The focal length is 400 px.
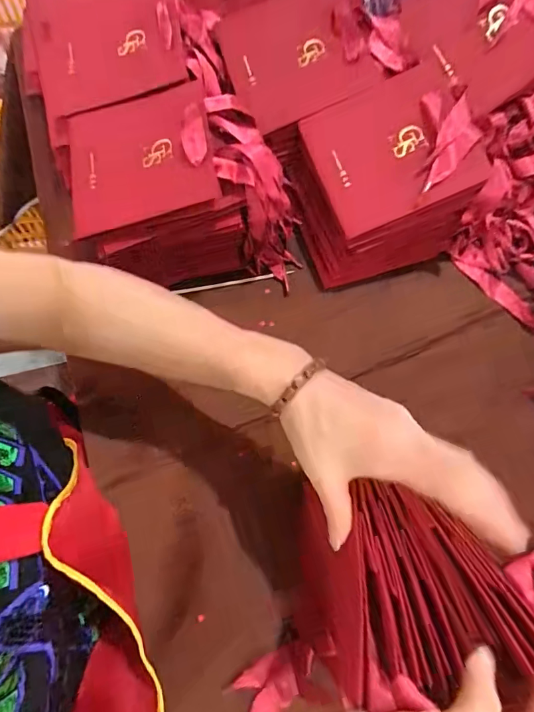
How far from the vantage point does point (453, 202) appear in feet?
1.330

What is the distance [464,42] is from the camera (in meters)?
0.475

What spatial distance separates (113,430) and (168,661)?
0.210 meters

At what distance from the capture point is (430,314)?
0.454 m

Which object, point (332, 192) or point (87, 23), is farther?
point (87, 23)

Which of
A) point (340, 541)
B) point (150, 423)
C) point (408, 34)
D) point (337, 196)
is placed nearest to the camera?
point (340, 541)

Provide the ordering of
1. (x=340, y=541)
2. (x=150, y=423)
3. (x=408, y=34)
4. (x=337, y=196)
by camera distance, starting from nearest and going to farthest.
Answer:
(x=340, y=541) < (x=150, y=423) < (x=337, y=196) < (x=408, y=34)

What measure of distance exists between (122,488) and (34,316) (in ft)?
0.623

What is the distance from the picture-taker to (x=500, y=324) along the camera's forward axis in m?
0.465

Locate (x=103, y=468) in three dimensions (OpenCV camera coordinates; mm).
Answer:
(-150, 103, 357)

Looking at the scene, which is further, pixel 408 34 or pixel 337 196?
pixel 408 34

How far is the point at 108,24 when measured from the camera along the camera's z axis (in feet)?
1.597

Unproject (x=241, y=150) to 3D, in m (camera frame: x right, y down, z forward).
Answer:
(-0.024, -0.181, 0.368)

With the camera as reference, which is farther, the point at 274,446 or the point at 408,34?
the point at 408,34

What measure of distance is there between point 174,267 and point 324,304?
0.172m

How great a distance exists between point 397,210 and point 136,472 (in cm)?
34.8

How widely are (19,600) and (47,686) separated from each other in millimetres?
52

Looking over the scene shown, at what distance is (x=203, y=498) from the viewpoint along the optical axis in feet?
1.258

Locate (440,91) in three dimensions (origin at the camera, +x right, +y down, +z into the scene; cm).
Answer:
(16.7, -25.5, 41.9)

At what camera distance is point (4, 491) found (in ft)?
0.608

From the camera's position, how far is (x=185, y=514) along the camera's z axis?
379mm

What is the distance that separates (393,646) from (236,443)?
0.691 feet

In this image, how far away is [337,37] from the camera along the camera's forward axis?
1.471 ft
